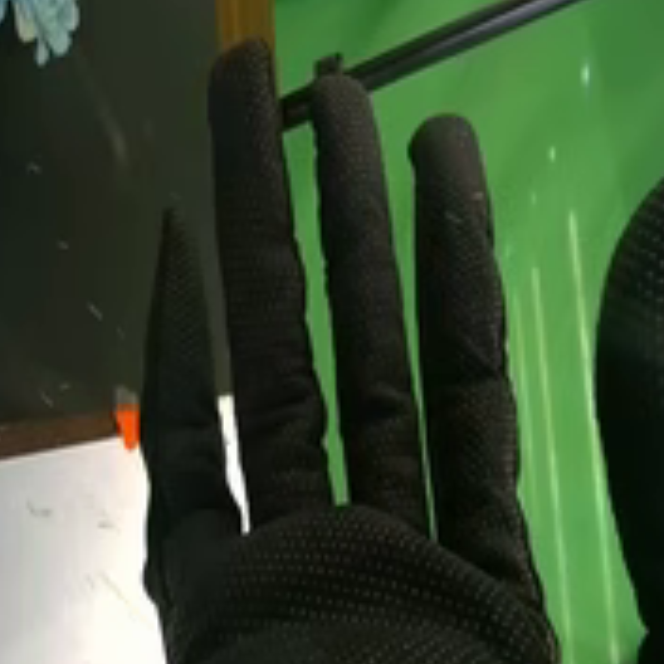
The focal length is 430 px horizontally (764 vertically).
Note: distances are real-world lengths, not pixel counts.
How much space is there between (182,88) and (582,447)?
1119mm

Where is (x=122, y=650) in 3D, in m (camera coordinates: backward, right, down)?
(-0.194, -0.096, 0.083)

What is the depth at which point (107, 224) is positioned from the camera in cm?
21.6

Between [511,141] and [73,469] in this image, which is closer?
[73,469]

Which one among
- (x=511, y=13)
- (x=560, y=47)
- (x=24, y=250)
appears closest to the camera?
(x=24, y=250)

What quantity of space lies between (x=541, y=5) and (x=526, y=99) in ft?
2.16

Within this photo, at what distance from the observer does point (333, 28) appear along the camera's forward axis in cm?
118.6

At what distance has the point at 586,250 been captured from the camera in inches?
39.69

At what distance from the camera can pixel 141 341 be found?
0.23 meters

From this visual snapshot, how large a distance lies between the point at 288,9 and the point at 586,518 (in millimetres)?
1109

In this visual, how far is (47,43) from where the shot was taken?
0.19 m

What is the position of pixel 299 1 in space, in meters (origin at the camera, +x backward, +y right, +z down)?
(-1.175, -0.087, -0.505)

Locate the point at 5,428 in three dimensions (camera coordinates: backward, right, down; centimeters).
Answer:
(-15.7, -12.0, 2.0)

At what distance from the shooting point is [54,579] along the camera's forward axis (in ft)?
0.55

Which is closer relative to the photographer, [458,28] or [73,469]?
[73,469]

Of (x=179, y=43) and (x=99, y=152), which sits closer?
(x=99, y=152)

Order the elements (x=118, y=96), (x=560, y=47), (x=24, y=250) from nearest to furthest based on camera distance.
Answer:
(x=24, y=250) → (x=118, y=96) → (x=560, y=47)

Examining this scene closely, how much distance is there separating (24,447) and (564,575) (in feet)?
4.15

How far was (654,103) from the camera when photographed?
916 millimetres

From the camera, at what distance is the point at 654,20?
886mm

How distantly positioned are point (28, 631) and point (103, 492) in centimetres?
4.4

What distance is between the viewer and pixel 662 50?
2.932 ft

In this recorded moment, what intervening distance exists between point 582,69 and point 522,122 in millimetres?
134
